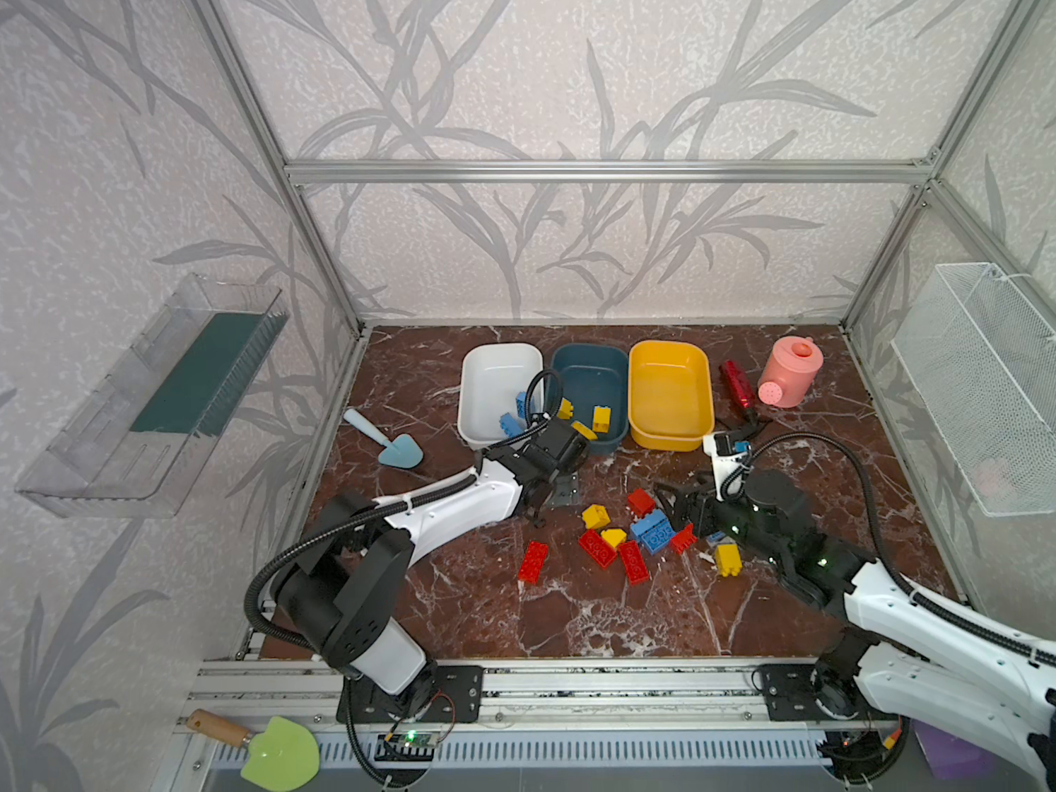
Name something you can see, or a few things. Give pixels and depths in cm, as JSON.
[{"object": "long red lego brick", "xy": [535, 560], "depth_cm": 86.2}, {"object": "white wire mesh basket", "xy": [1040, 447], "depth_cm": 62.1}, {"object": "yellow plastic bin", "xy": [670, 394], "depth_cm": 108.7}, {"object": "pink toy watering can", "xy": [794, 362], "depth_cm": 100.5}, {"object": "aluminium base rail", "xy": [533, 716], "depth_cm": 74.0}, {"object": "yellow square lego brick", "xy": [596, 517], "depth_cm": 90.6}]
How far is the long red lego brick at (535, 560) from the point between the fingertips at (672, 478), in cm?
26.9
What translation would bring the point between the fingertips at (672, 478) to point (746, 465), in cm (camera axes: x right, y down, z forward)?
7.8, -4.1, -11.4
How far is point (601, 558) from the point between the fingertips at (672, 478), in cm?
18.8
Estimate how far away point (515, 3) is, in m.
0.780
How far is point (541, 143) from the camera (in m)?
0.943
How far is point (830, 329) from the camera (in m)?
1.229
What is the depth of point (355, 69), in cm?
84.5
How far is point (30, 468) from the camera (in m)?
0.535
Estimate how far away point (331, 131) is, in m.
0.921
